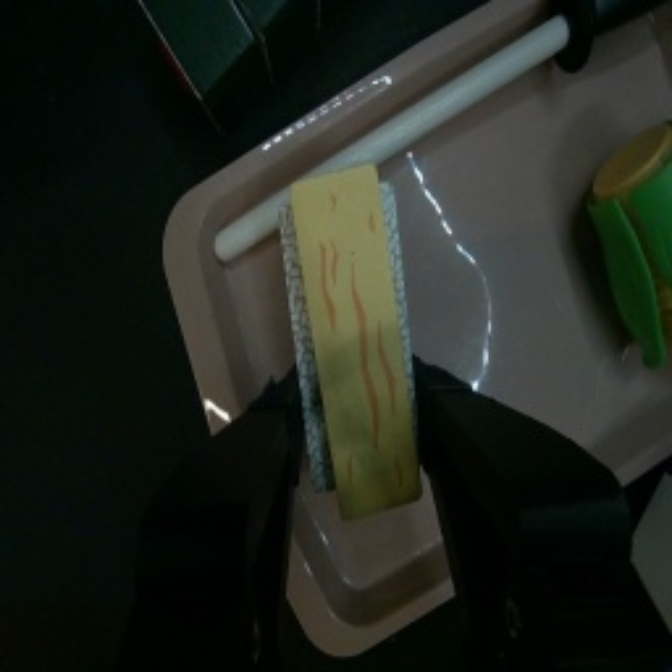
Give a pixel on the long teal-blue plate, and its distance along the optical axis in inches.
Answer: not found
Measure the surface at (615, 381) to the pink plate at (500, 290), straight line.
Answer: 2.3 inches
